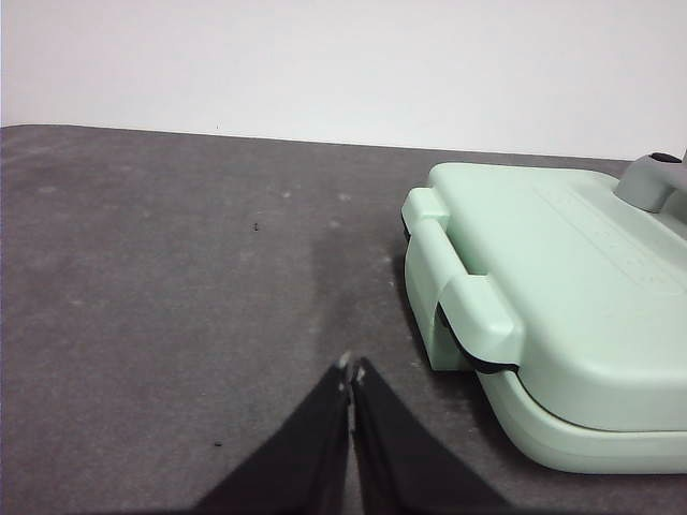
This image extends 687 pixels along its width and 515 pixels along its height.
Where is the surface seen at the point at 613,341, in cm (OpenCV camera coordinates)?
(11.5, 3.7, 21.5)

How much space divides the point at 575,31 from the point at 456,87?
17.5 centimetres

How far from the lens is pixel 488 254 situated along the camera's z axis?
0.281 meters

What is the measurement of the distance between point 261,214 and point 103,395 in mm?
251

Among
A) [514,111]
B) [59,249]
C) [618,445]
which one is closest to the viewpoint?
[618,445]

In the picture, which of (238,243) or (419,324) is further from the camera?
(238,243)

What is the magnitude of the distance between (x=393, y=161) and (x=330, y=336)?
38.4 cm

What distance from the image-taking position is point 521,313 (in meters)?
0.236

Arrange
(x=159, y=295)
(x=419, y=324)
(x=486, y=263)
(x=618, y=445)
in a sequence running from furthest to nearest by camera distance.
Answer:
(x=159, y=295), (x=419, y=324), (x=486, y=263), (x=618, y=445)

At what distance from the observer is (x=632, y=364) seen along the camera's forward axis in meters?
0.204

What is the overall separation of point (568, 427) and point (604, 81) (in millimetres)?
662

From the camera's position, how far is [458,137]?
734 millimetres

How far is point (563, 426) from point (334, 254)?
25.3 cm

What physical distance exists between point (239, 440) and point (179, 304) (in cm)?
12.9

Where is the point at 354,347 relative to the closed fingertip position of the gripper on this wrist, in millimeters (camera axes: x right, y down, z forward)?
(1, 30, 202)

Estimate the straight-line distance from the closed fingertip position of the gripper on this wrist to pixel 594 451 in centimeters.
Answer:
15.0

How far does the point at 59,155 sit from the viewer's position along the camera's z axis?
22.50 inches

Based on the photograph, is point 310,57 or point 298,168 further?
point 310,57

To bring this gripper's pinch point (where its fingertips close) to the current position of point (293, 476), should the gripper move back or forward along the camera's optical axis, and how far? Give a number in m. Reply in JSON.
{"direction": "back", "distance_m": 0.051}

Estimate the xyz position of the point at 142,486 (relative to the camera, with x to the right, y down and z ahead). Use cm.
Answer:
(-9.7, 10.6, 22.7)

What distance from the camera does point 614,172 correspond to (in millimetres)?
709

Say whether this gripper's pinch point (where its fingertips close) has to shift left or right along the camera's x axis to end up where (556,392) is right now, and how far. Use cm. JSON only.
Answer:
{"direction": "right", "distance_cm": 8.7}

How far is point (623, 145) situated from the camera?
771mm

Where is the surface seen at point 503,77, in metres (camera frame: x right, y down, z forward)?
(0.217, -0.257, 0.697)

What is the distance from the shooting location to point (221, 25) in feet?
2.039

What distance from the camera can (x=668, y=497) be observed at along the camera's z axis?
0.247 m

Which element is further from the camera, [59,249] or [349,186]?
[349,186]
